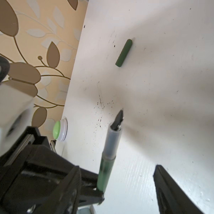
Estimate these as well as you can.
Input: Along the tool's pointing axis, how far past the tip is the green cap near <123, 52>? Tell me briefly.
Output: Close to 22 cm.
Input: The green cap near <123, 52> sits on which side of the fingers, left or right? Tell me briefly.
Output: Looks like right.
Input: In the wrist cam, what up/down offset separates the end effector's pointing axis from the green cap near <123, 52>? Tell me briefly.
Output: Estimate: 6 cm up.
